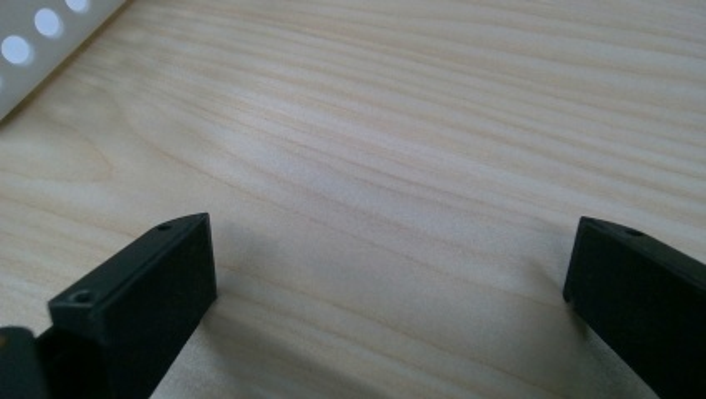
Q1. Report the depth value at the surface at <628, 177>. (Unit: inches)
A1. 4.5 in

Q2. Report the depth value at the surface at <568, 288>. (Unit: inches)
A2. 3.8 in

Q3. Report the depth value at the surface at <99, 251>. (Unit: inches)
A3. 4.1 in

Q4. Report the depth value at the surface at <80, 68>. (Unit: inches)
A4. 5.3 in

